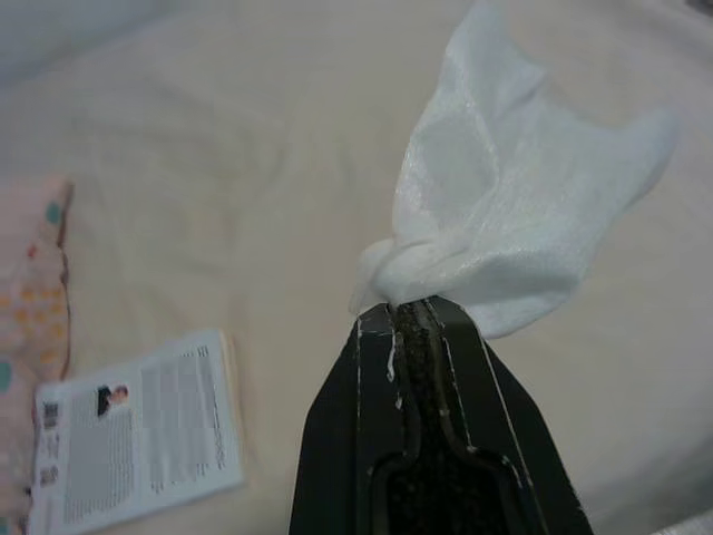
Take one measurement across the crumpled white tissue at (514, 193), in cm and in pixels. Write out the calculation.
True span ~ 5.4 cm
Edge pixels: (407, 150), (606, 231)
Span in pixels = sqrt((606 - 407)**2 + (231 - 150)**2) = 215 px
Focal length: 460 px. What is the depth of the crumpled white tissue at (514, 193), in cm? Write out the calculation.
Depth = focal length * true span / span in pixels = 460 * 5.4 / 215 = 11.6 cm
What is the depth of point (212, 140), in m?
0.58
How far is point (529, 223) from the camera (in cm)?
10.8
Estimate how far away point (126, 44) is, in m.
0.83
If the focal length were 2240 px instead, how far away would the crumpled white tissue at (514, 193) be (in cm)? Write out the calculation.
Depth = focal length * true span / span in pixels = 2240 * 5.4 / 215 = 56.3 cm
